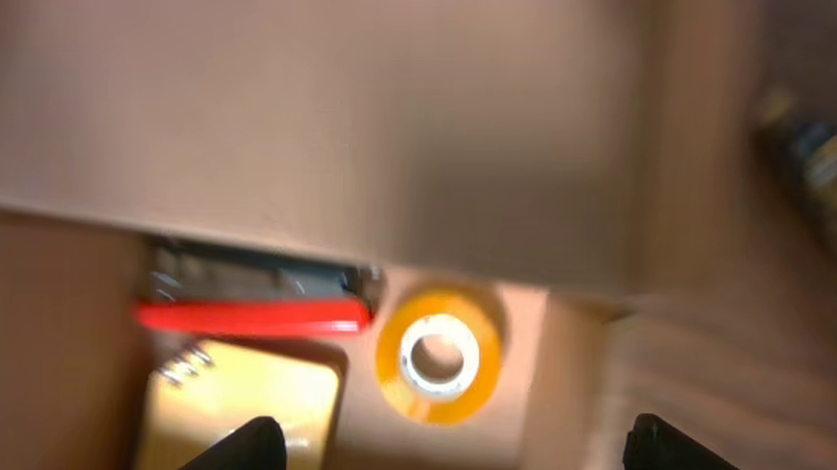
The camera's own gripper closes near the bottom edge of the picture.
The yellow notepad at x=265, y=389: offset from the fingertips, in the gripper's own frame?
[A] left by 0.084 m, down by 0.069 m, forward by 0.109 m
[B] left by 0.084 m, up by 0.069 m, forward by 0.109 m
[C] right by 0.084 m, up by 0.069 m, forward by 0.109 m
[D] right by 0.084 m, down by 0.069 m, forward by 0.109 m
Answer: [A] left by 0.084 m, down by 0.069 m, forward by 0.109 m
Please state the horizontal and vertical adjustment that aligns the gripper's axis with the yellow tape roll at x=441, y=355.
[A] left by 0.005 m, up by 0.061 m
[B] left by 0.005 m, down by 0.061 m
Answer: [B] left by 0.005 m, down by 0.061 m
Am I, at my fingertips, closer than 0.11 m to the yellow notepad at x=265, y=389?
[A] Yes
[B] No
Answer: [B] No
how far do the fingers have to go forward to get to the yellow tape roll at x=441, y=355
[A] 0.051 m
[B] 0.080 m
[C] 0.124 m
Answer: [C] 0.124 m
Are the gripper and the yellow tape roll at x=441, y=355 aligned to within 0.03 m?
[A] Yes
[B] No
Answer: [B] No
